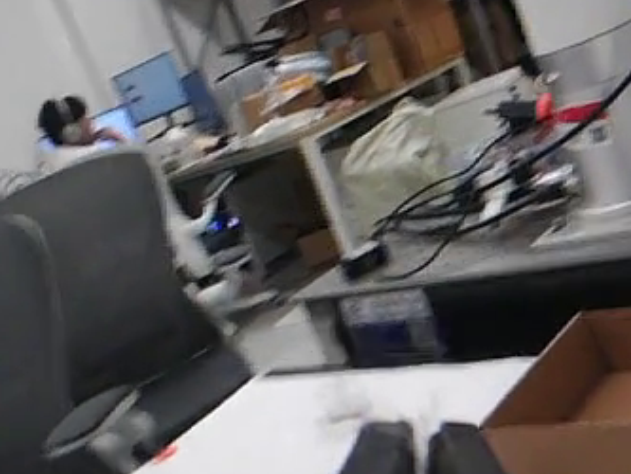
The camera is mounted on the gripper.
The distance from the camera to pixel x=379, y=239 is 4 ft.
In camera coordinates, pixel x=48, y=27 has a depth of 17 ft.
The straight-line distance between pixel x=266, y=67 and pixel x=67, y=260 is 10 ft.
